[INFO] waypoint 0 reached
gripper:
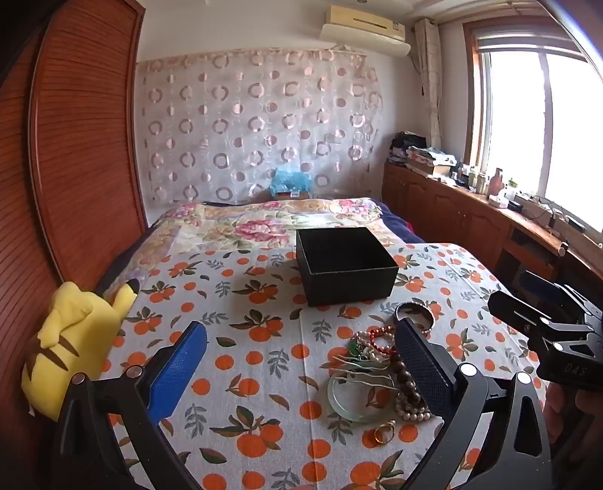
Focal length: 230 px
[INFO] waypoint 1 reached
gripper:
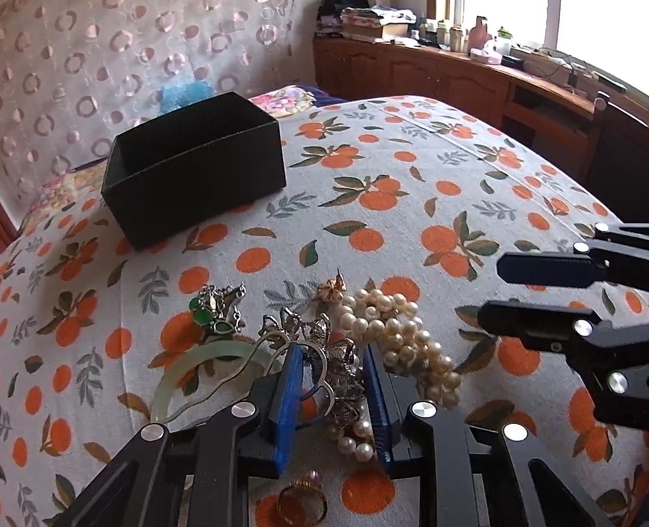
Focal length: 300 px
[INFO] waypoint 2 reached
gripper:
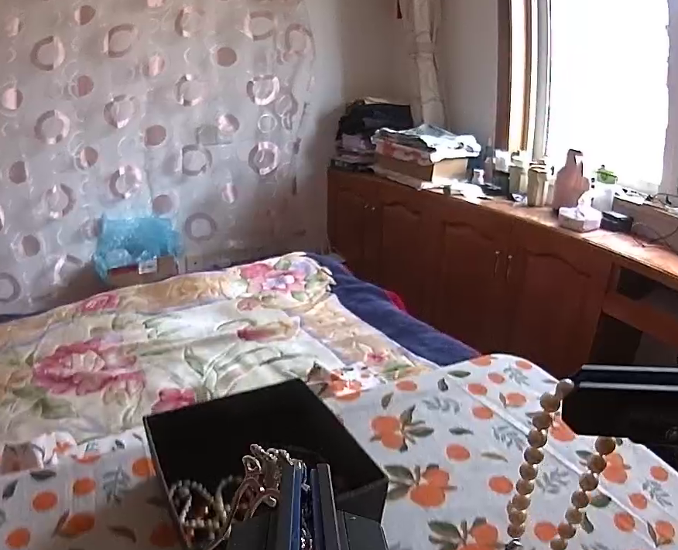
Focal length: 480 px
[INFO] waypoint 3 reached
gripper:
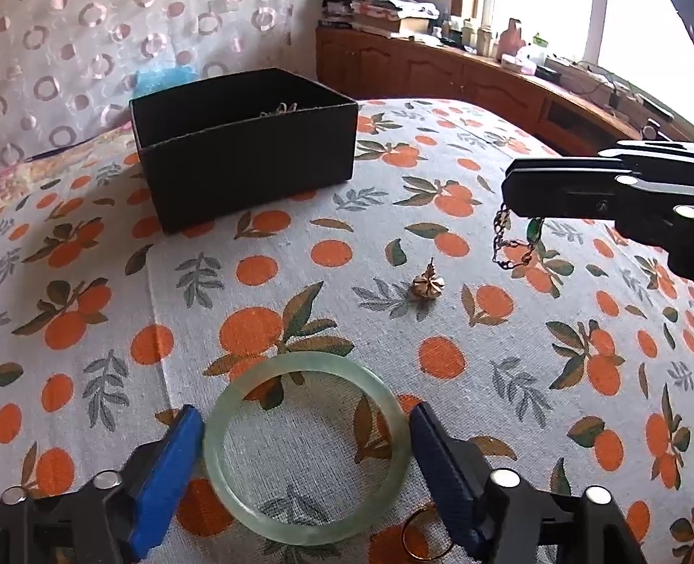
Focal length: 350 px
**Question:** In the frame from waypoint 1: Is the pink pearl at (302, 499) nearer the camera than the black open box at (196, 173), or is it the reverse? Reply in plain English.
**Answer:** Of the pink pearl at (302, 499) and the black open box at (196, 173), the shallower in depth is the pink pearl.

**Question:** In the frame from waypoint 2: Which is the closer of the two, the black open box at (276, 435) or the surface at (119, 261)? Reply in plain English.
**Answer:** Depth-wise, of the black open box at (276, 435) and the surface at (119, 261), the nearer is the black open box at (276, 435).

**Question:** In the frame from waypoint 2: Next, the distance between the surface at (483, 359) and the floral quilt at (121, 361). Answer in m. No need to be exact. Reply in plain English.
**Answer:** Going straight from the surface at (483, 359) to the floral quilt at (121, 361) covers 0.8 m.

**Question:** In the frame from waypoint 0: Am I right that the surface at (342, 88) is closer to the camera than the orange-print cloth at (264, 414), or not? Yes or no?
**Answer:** no

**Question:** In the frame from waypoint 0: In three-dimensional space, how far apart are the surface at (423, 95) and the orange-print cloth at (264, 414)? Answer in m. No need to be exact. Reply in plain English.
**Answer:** The surface at (423, 95) and the orange-print cloth at (264, 414) sit about 2.7 m from each other.

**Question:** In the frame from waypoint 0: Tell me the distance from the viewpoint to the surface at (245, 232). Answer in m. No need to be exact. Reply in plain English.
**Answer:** The distance from the camera to the surface at (245, 232) is 1.2 m.

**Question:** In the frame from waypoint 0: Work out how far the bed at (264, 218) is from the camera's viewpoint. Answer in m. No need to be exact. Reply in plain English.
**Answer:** Measured from the camera, the bed at (264, 218) is 1.3 m away.

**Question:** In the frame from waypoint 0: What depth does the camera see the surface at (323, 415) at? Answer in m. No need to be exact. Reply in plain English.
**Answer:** The distance between the camera and the surface at (323, 415) comes out to 0.2 m.

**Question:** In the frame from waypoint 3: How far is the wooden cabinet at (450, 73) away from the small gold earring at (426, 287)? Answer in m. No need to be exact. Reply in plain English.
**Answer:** The 3D distance between the wooden cabinet at (450, 73) and the small gold earring at (426, 287) comes to 1.5 m.

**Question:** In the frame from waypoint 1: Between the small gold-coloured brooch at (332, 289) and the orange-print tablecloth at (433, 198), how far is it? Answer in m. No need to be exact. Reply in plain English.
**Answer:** The estimated distance from the small gold-coloured brooch at (332, 289) to the orange-print tablecloth at (433, 198) is 0.1 m.

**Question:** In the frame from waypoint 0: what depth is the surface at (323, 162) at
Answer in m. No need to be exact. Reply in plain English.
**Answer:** Seen from the camera, the surface at (323, 162) lies at a depth of 2.1 m.

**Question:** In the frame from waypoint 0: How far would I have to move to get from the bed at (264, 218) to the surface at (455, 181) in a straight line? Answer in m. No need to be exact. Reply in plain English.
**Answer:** A string stretched from the bed at (264, 218) to the surface at (455, 181) would measure 1.5 m.

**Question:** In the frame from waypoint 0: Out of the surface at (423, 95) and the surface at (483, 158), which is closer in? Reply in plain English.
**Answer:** Of the surface at (423, 95) and the surface at (483, 158), the lower depth value goes to the surface at (483, 158).

